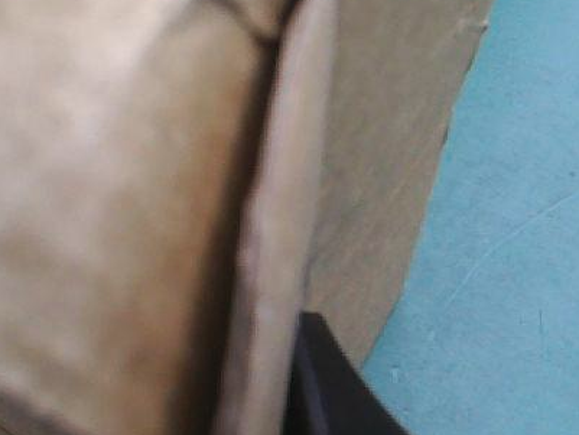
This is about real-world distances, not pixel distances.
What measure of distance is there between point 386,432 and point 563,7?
0.23 metres

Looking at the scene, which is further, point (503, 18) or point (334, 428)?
point (503, 18)

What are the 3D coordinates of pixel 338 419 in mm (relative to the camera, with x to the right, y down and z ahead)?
(6, 24, 87)

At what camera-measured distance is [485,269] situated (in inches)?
9.25

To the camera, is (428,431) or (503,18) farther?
(503,18)

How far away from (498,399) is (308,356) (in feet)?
0.44

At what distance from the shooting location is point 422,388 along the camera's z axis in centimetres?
22.1

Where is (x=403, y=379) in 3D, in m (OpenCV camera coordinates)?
(0.034, 0.049, 0.222)

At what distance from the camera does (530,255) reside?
23.6 cm

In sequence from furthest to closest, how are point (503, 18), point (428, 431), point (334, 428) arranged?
point (503, 18) → point (428, 431) → point (334, 428)

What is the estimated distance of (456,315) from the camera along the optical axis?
0.23 metres

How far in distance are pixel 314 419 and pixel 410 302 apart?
14.9 cm

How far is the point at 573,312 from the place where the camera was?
0.23m

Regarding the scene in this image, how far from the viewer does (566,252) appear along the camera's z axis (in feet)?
0.77

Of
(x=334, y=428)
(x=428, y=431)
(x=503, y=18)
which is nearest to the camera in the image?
(x=334, y=428)

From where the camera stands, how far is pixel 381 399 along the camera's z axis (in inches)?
8.69

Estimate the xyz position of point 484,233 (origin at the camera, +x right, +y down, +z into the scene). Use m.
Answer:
(0.064, 0.005, 0.240)

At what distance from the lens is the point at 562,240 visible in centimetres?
23.8

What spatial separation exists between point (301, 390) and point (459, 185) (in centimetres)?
16.7

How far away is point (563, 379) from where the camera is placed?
0.723 ft

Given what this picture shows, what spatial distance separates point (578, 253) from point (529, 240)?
15mm

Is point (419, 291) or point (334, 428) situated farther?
point (419, 291)

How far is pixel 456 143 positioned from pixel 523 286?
0.05m
